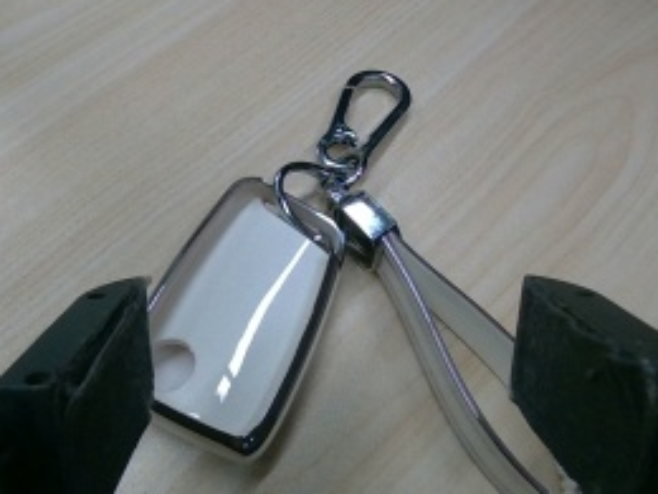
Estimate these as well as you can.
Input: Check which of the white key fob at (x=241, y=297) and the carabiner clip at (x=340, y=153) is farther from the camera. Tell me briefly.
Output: Farther: the carabiner clip
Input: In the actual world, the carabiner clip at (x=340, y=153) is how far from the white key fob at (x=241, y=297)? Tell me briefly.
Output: Around 5.9cm, point to point.
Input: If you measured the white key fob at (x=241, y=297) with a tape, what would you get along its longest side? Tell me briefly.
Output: Roughly 6.6cm at its longest.
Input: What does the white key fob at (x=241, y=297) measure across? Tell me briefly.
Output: Around 4.0cm across.
